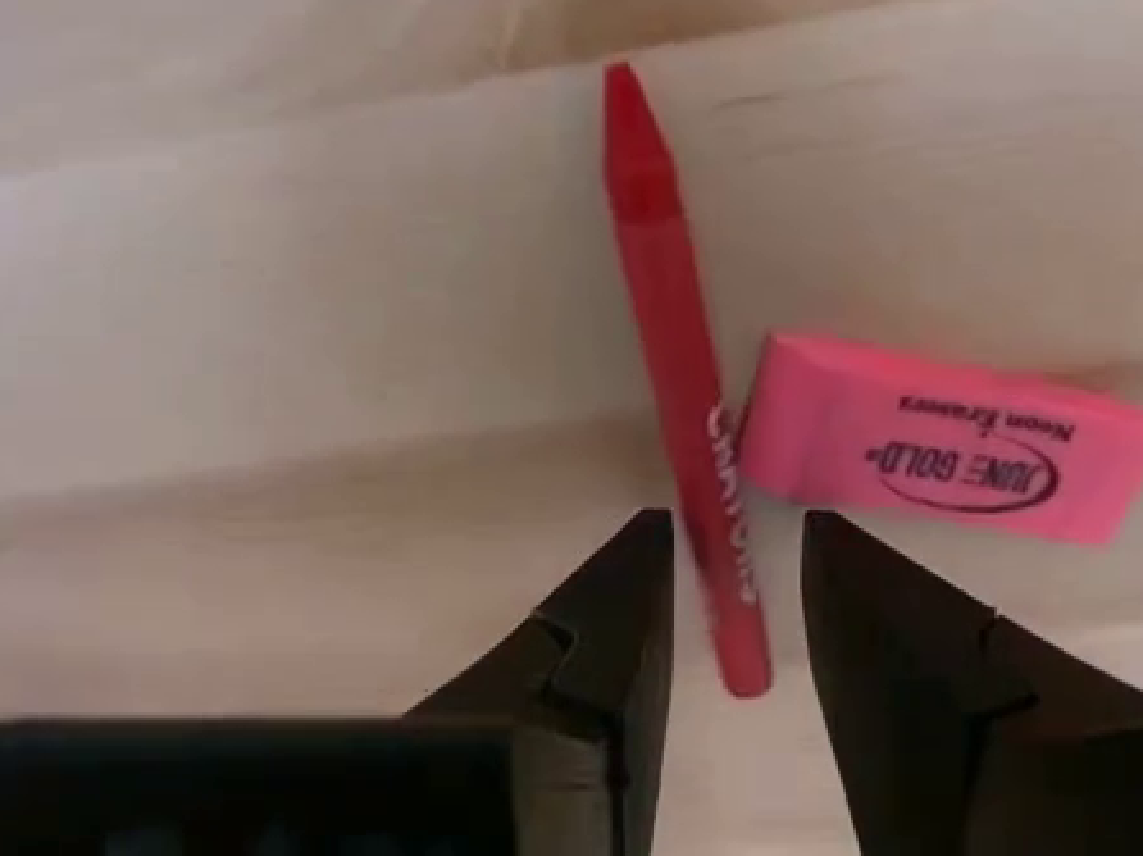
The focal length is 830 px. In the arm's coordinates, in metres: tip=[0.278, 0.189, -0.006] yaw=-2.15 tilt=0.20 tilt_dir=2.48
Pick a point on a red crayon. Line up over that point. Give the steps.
Red crayon: pixel (693, 434)
Where the gripper would land: (747, 541)
Offset right in the picture ~ -0.007 m
Offset up in the picture ~ 0.018 m
Picture right, in the arm's axes = (cos(yaw), sin(yaw)) = (cos(-2.15), sin(-2.15)) = (-0.547, -0.837)
Picture up, in the arm's axes = (-sin(yaw), cos(yaw)) = (0.837, -0.547)
Move = offset right * picture right + offset up * picture up = -0.007 * (-0.547, -0.837) + 0.018 * (0.837, -0.547) = (0.019, -0.004) m
Target = tip + move = (0.278, 0.189) + (0.019, -0.004) = (0.297, 0.185) m
Distance to move = sqrt(0.019**2 + (-0.004)**2) = 0.019 m
Lined up already (within 0.02 m)? 0.019 < 0.02, so yes
